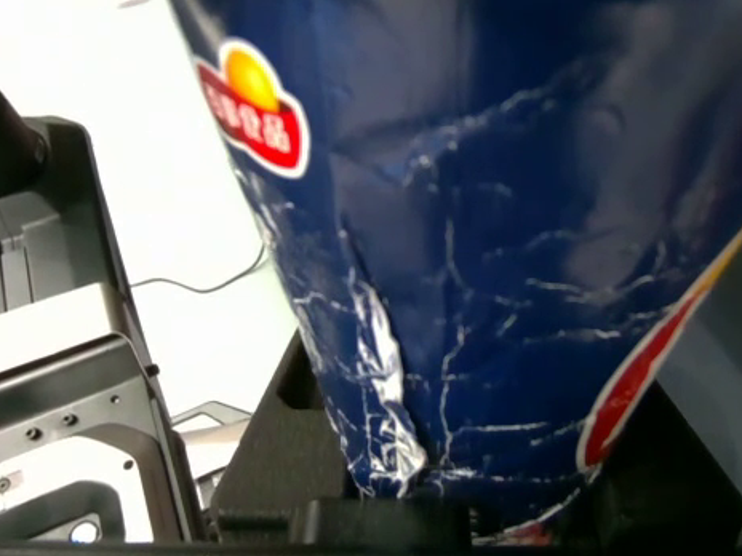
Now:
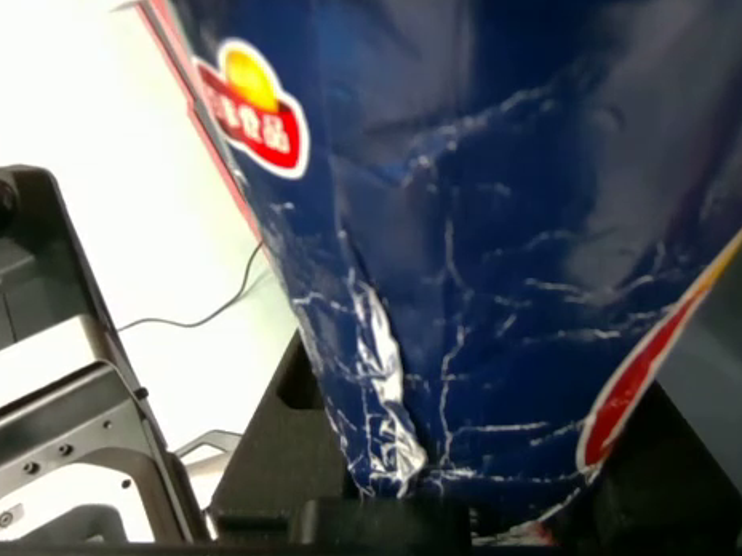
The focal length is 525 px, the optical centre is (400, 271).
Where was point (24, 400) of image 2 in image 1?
[35, 363]
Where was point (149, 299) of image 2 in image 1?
[166, 259]
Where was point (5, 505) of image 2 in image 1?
[4, 470]
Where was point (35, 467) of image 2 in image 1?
[38, 434]
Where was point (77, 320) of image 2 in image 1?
[97, 287]
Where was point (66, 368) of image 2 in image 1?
[80, 336]
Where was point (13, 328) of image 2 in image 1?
[31, 287]
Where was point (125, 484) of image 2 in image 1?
[127, 465]
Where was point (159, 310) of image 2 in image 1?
[172, 271]
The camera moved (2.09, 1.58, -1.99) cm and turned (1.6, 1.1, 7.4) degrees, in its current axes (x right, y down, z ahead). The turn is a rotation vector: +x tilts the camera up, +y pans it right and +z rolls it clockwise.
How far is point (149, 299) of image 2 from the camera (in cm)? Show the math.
Match in image 1: (166, 259)
Lens distortion: small
Without the rotation = (166, 259) rotated by (-1.6, -1.1, -7.4) degrees = (155, 305)
Parallax in x = 155 - 149 = 6 px, too small to triangulate
Estimated depth ≈ 137.1 cm
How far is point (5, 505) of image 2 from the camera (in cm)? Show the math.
Match in image 1: (4, 470)
Lens distortion: small
Without the rotation = (4, 470) rotated by (-1.6, -1.1, -7.4) degrees = (14, 542)
Parallax in y = 542 - 505 = 37 px
Pixels from centre = 542 - 271 = 271 px
Depth = (focal length · move down - pixels from centre · move ahead) / parallax = (525 · 1.58 - 271 · (-1.99)) / 37 = (829.5 - (-539.29)) / 37 = 1368.79 / 37 = 37.0 cm
